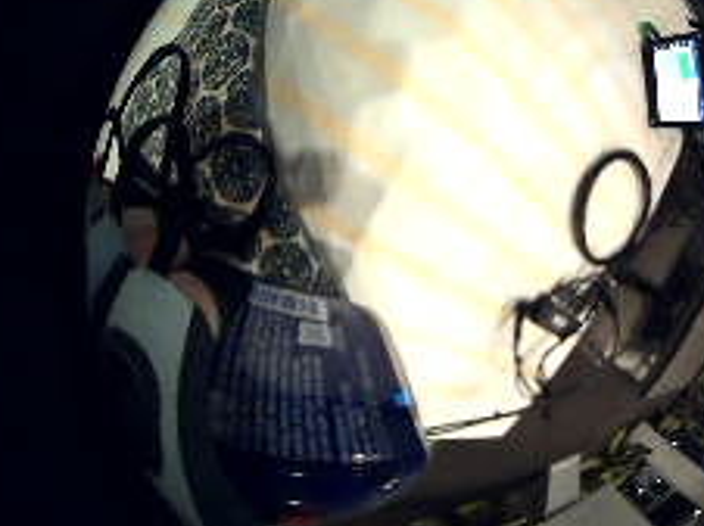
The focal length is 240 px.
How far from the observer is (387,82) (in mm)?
160

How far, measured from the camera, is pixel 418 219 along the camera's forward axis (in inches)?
7.71

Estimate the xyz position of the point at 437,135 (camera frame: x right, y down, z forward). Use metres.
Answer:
(0.062, -0.104, 0.166)

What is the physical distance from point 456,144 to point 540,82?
0.11m

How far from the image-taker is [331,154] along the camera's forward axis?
18.7cm

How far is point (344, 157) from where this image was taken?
18.5 centimetres

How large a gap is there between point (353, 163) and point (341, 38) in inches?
4.32

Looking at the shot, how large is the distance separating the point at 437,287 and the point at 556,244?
0.14 metres

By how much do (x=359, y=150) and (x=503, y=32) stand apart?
17.8cm

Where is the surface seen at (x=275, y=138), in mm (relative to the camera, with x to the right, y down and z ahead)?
(-71, -98, 188)

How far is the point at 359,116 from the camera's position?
0.567ft

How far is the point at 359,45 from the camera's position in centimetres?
15.0

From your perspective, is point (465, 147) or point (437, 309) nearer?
point (465, 147)

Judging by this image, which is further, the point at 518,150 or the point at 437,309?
the point at 437,309

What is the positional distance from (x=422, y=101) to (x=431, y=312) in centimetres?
19.9

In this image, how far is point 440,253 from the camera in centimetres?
20.6

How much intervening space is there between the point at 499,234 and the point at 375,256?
0.394 feet

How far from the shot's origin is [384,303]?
0.763ft

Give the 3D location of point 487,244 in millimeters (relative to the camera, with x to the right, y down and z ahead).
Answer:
(125, -16, 196)

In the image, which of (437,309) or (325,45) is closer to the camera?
(325,45)

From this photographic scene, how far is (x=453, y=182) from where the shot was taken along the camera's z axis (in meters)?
0.18
